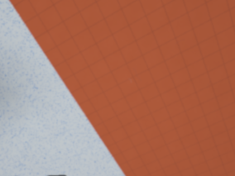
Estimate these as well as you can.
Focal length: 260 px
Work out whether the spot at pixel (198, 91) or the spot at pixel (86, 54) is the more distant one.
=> the spot at pixel (198, 91)
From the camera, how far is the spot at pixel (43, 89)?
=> 10.1 in
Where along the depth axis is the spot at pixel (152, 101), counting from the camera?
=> 11.5 in
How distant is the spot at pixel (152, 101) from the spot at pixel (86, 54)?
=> 3.5 in
